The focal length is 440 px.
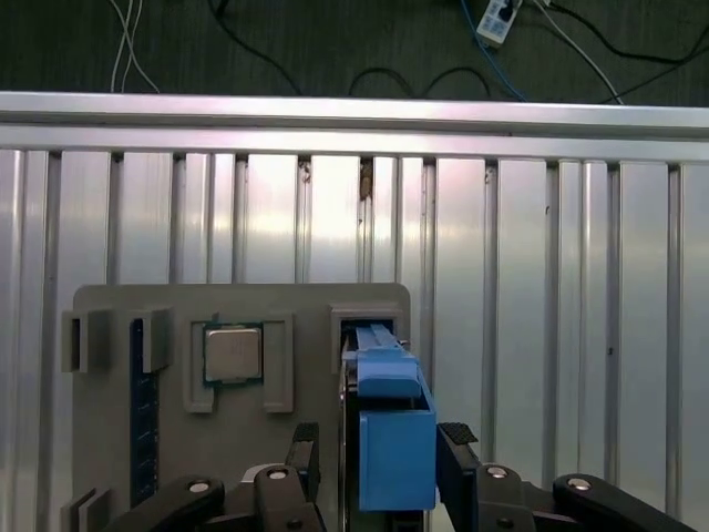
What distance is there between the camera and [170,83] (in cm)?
113.4

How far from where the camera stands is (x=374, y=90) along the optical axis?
113.3cm

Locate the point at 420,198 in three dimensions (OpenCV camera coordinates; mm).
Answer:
(44, -46, 281)

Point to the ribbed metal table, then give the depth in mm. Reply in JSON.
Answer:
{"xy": [553, 333], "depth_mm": 281}

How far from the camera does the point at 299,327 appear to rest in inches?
10.54

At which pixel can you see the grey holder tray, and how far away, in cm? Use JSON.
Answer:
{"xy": [298, 305], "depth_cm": 26.9}

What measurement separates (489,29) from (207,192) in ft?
3.654

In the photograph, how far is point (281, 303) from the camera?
0.269m

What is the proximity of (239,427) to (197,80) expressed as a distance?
110.0 cm

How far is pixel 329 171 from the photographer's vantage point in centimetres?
28.1

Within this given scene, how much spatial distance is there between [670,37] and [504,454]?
1.368 m

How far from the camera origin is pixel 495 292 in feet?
0.921

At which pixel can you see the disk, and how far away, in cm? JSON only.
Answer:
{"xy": [389, 387], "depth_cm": 11.9}

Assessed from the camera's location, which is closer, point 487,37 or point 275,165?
point 275,165

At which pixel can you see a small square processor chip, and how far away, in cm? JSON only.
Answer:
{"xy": [233, 356], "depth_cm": 25.9}

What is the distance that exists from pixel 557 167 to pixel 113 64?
1.232 metres

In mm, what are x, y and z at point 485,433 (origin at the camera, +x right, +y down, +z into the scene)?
(85, 104, 278)

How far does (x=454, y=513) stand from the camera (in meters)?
0.116

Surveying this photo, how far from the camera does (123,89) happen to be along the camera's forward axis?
1.134 meters

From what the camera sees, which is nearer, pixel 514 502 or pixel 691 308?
pixel 514 502

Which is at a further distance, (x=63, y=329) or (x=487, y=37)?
(x=487, y=37)
